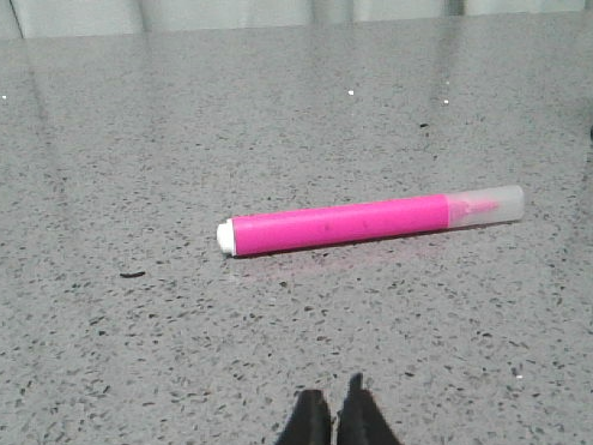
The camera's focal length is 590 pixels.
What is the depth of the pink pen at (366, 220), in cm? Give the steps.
Physical size: about 13.3 cm
Edge pixels: (218, 238), (523, 203)
Apparent size = sqrt((523 - 218)^2 + (238 - 203)^2) = 307 px
Distance = focal length * physical size / apparent size = 590 * 13.3 / 307 = 25.6 cm
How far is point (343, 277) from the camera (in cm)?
23.1
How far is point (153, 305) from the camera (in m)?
0.218
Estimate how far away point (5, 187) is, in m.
0.296
